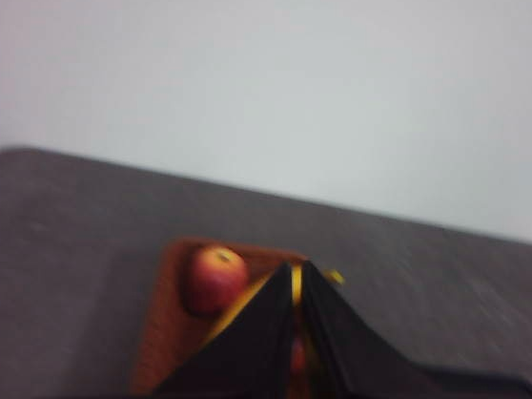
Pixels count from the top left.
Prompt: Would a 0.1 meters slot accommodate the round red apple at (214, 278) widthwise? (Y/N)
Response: Y.

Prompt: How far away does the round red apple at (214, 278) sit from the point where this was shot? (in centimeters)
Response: Approx. 47.5 centimeters.

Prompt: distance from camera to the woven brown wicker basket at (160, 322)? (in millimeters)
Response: Approx. 422 millimeters.

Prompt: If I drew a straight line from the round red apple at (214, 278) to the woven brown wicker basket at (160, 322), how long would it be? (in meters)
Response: Approx. 0.073 meters.

